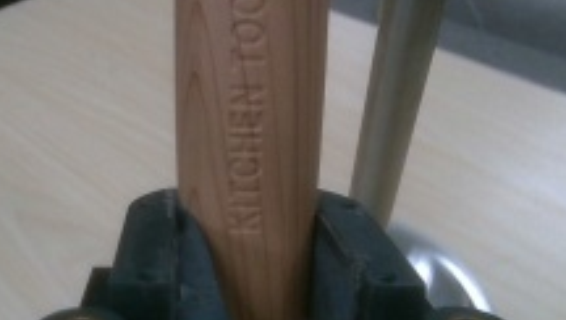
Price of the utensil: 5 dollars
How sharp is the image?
It is rather soft and slightly blurry.
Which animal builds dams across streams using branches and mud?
The beaver builds dams across streams.
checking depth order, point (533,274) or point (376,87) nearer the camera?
Point (376,87)
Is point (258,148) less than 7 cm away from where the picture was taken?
Nope
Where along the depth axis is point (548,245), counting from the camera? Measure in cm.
34.9 cm
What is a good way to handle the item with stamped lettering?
Grip it firmly by its sides.
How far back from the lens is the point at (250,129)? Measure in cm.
8.8 cm
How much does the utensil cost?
The utensil costs 5 dollars.
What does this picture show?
Dark gripper jaws are around a wooden handle stamped with lettering, with a slim metallic-looking rod and a shiny rounded object behind it on a pale wood-grain surface.
